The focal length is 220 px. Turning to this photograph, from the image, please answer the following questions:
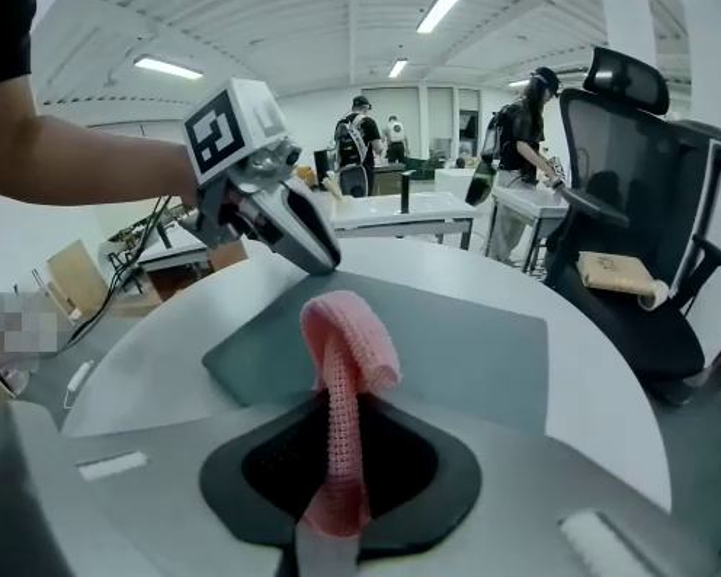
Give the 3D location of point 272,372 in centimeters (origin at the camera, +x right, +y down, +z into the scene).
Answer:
(-5.8, 5.7, 13.5)

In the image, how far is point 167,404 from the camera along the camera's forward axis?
119 mm

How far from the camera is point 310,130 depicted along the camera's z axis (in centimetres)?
505.7

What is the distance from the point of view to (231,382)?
0.129 meters

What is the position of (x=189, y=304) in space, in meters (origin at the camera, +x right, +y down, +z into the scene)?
(-0.199, 0.020, 0.216)

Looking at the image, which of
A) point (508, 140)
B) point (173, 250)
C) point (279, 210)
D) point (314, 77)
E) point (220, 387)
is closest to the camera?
point (220, 387)

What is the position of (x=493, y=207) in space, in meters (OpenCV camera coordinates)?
(0.955, -0.571, 1.400)

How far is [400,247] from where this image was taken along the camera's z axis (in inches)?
11.54

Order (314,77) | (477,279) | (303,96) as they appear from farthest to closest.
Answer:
(303,96)
(314,77)
(477,279)

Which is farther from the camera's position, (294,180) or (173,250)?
(173,250)

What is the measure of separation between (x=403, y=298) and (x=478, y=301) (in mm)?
72

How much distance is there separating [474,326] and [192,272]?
5.463 feet

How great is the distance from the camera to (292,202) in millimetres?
221

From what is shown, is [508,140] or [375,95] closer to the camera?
[508,140]

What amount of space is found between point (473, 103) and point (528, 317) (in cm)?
760.4

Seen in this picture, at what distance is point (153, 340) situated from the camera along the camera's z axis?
0.558 ft

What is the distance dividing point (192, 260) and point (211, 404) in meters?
1.182

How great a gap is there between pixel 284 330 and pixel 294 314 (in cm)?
1.9

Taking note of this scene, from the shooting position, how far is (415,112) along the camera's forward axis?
16.294 feet

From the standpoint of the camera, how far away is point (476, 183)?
1.739m

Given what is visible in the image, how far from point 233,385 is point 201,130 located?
19.8 centimetres

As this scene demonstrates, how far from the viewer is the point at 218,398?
127 millimetres
